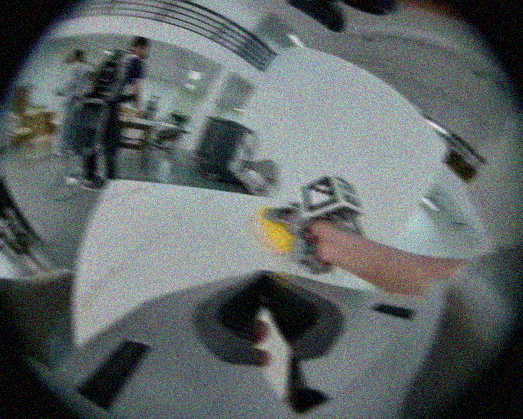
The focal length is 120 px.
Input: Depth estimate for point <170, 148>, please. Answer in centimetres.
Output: approx. 145.3 centimeters
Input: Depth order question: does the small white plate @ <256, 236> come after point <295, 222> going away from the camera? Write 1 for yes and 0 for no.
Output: 1
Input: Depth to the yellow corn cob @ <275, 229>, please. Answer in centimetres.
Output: approx. 29.5 centimeters
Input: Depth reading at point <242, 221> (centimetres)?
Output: approx. 32.0 centimeters
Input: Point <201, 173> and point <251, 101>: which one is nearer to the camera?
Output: point <201, 173>
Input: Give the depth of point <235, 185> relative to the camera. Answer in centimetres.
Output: approx. 234.4 centimeters
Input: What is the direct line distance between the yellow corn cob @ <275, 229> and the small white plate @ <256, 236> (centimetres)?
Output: approx. 4.7 centimeters
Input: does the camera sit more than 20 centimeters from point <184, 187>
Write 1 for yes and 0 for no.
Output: 1
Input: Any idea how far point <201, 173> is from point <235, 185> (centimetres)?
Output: approx. 66.2 centimeters
